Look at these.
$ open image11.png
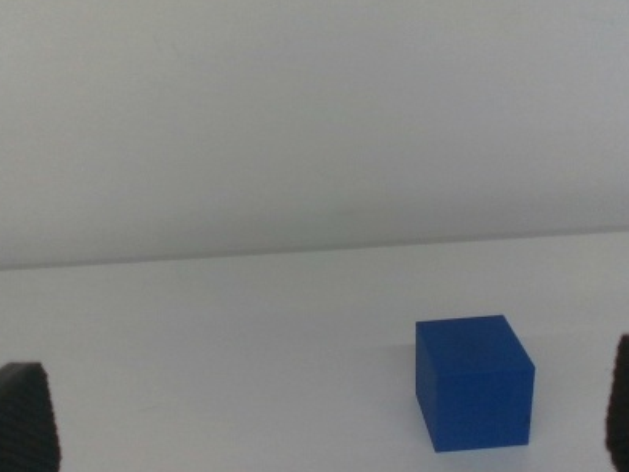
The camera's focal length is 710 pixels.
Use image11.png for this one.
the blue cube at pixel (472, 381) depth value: 35.6 cm
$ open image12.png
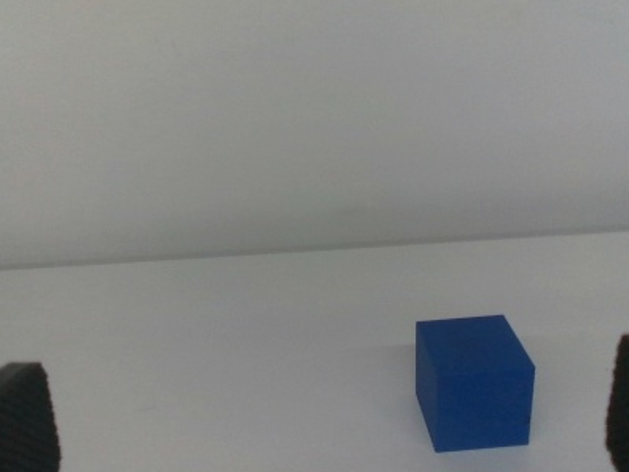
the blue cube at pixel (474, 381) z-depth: 35.7 cm
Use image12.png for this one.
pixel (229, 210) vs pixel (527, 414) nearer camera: pixel (527, 414)
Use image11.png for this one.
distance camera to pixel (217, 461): 38.0 cm
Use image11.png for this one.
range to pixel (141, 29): 55.4 cm
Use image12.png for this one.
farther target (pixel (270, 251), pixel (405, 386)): pixel (270, 251)
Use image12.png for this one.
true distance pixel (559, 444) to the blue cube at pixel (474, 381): 6.6 cm
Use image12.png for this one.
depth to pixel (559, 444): 37.9 cm
